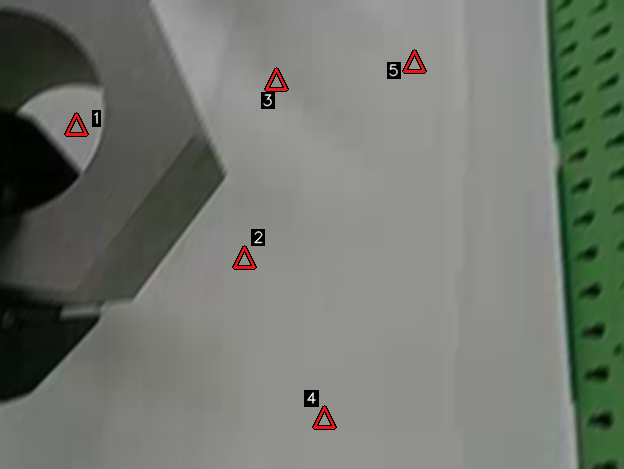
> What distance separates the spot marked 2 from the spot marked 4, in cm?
13
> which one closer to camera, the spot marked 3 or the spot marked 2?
spot marked 2
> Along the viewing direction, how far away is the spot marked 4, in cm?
39
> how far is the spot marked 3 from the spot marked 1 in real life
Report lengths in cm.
17
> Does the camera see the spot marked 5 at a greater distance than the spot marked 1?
yep
